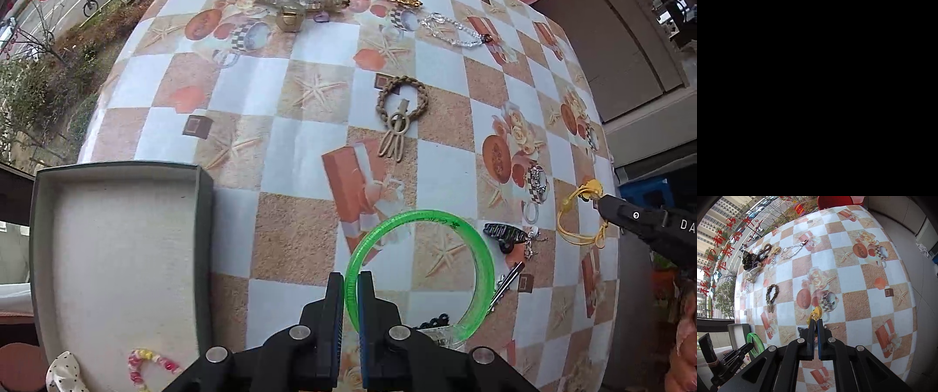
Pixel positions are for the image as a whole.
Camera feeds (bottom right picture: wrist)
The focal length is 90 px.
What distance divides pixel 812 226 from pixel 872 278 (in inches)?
11.17

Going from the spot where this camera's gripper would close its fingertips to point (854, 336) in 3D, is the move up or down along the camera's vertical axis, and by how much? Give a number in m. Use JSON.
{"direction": "down", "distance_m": 0.054}

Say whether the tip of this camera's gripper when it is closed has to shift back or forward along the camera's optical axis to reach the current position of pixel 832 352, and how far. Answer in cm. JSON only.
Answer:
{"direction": "back", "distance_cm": 6.1}

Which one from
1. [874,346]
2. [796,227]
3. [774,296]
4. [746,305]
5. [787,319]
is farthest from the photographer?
[746,305]

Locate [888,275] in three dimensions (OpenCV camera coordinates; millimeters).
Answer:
(188, -62, 177)

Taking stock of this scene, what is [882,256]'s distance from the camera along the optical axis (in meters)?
0.186

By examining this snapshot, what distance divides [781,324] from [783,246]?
287 mm

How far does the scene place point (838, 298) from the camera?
217 mm

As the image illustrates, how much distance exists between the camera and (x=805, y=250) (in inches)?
10.48

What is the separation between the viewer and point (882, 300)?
0.592 feet

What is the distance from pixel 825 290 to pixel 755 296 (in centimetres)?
27.5

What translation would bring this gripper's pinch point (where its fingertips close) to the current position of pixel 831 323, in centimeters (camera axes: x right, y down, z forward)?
(3.9, 2.3, 8.5)

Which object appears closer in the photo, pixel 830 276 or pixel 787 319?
pixel 830 276

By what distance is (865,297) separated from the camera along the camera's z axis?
7.75 inches

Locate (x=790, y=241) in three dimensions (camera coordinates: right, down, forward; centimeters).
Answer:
(-9.4, -21.9, 29.6)

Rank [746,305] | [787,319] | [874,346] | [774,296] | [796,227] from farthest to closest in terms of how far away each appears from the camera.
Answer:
[746,305] → [796,227] → [774,296] → [787,319] → [874,346]

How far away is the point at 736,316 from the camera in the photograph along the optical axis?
13.64 inches

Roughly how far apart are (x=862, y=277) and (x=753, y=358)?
1.598 feet

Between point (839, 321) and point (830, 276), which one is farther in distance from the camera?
point (830, 276)

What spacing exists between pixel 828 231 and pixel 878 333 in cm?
34.1

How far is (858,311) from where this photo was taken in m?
0.198

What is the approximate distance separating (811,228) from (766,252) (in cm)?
22.0

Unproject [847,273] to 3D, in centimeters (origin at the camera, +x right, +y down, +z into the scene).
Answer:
(8.2, -6.3, 21.7)

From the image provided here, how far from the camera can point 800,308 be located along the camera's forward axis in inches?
9.62

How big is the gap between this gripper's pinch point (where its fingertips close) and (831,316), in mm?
96

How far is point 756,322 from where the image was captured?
0.970 feet

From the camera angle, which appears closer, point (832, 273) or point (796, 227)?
point (832, 273)
